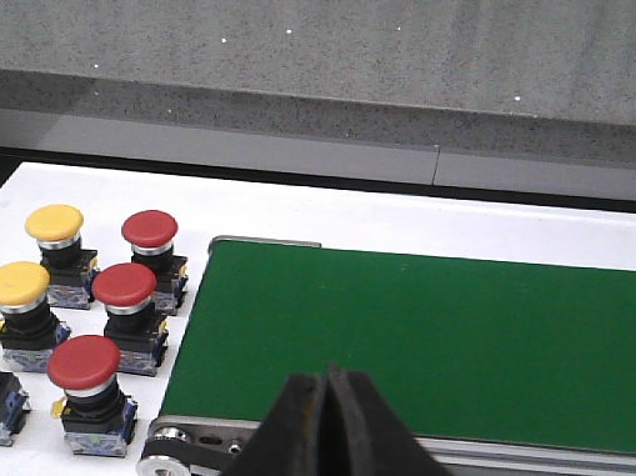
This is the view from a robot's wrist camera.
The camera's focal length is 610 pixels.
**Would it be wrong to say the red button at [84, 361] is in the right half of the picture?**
yes

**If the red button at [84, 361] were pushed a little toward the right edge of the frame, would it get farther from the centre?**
no

